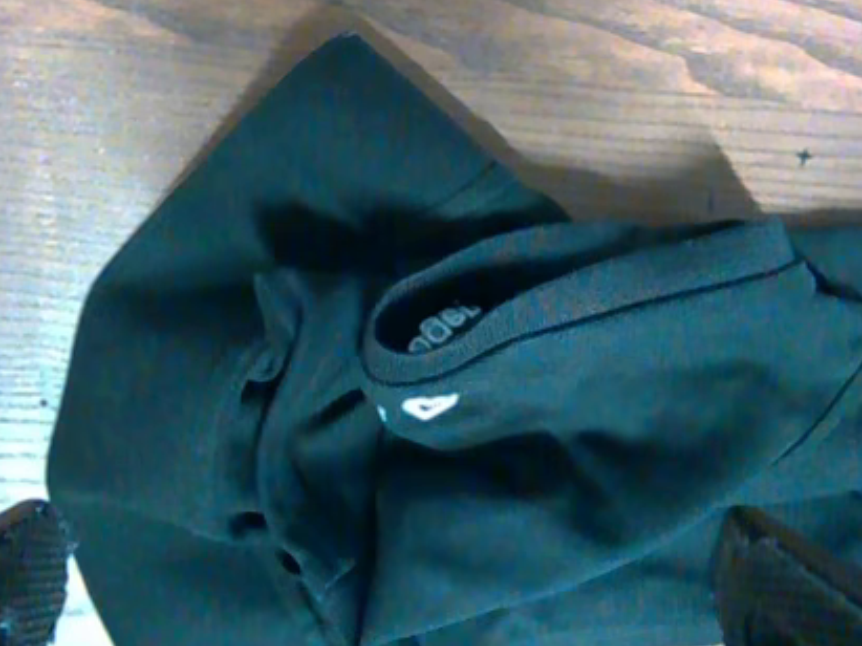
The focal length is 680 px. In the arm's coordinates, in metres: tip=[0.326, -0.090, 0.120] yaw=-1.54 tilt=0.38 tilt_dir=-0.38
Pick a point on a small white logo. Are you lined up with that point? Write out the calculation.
Small white logo: pixel (426, 410)
Spot straight below the gripper: (319, 374)
Error right in the image ~ 0.032 m
Error up in the image ~ -0.010 m
Image right, in the arm's axes = (cos(yaw), sin(yaw)) = (cos(-1.54), sin(-1.54)) = (0.031, -1.000)
Image up, in the arm's axes = (-sin(yaw), cos(yaw)) = (1.000, 0.031)
Move = error right * image right + error up * image up = 0.032 * (0.031, -1.000) + (-0.010) * (1.000, 0.031) = (-0.009, -0.032) m
Target = tip + move = (0.326, -0.090) + (-0.009, -0.032) = (0.317, -0.122) m
Distance to move = sqrt((-0.009)**2 + (-0.032)**2) = 0.033 m
Lined up (within 0.02 m)? 0.033 >= 0.02, so no
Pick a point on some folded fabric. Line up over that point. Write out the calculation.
Folded fabric: pixel (546, 403)
Spot straight below the gripper: (319, 374)
Error right in the image ~ 0.069 m
Error up in the image ~ -0.010 m
Image right, in the arm's axes = (cos(yaw), sin(yaw)) = (cos(-1.54), sin(-1.54)) = (0.031, -1.000)
Image up, in the arm's axes = (-sin(yaw), cos(yaw)) = (1.000, 0.031)
Move = error right * image right + error up * image up = 0.069 * (0.031, -1.000) + (-0.010) * (1.000, 0.031) = (-0.008, -0.069) m
Target = tip + move = (0.326, -0.090) + (-0.008, -0.069) = (0.318, -0.159) m
Distance to move = sqrt((-0.008)**2 + (-0.069)**2) = 0.069 m
Lined up before moving (within 0.02 m)? 0.069 >= 0.02, so no
